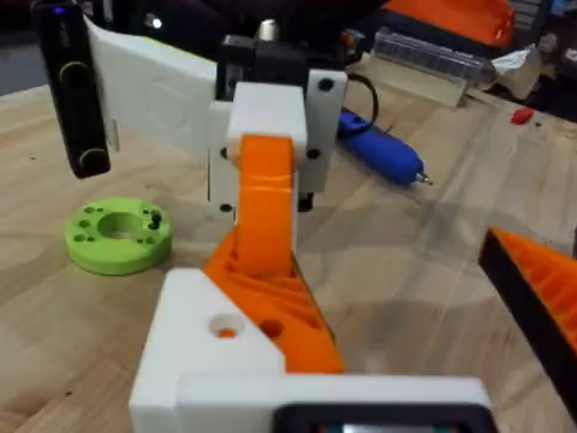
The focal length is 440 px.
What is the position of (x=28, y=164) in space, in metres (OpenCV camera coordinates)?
(-0.277, -0.056, 0.463)

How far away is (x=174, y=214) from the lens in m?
0.44

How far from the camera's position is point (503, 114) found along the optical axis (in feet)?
2.70

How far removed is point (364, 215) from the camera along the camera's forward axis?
48.9cm

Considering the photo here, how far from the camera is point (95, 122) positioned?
1.003 feet

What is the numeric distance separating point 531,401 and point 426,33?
0.66 meters

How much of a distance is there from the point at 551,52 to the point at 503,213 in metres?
1.49

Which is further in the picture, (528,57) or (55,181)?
(528,57)

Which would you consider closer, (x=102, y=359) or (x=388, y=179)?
(x=102, y=359)

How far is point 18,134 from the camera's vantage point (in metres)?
0.51

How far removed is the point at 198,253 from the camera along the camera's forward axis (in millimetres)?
399

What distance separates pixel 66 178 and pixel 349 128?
349 mm

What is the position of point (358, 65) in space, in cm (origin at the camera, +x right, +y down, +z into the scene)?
(14.6, -31.3, 91.4)

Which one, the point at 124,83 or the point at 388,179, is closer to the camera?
the point at 124,83

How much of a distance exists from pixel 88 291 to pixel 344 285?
216 mm

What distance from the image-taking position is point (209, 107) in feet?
0.75

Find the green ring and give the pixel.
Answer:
[118, 231]

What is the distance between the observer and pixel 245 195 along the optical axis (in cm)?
15.0
